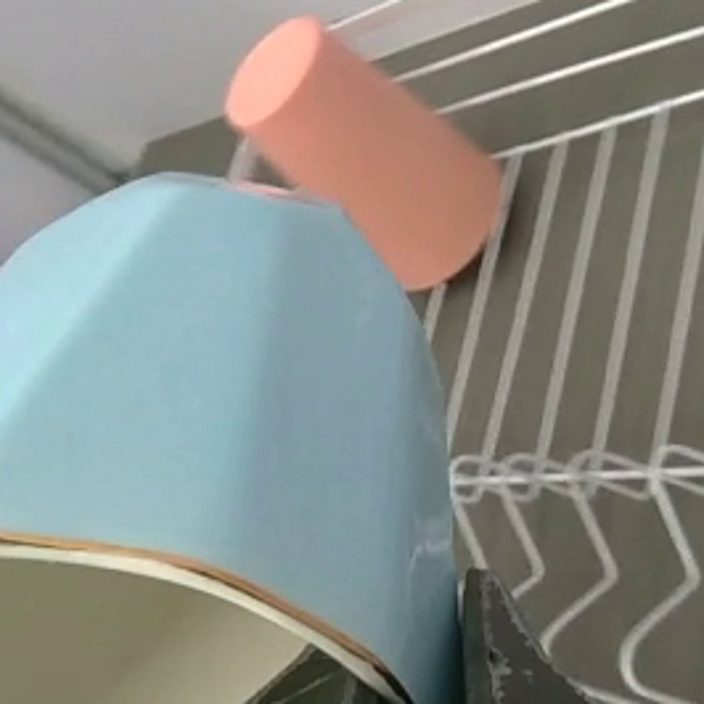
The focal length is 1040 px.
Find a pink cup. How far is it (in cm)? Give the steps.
Position in the image: (342, 131)
Endpoints: (257, 46), (477, 251)
Size in pixels = √((477 - 257)² + (251 - 46)²) = 301 px
Physical size ≈ 14.4 cm
Depth = focal length × physical size / size in pixels = 1040 × 14.4 / 301 = 49.8 cm
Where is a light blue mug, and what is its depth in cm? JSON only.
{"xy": [154, 480], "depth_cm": 10.2}
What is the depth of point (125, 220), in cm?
14.3
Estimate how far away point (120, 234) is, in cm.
13.8
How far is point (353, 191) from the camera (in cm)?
49.8
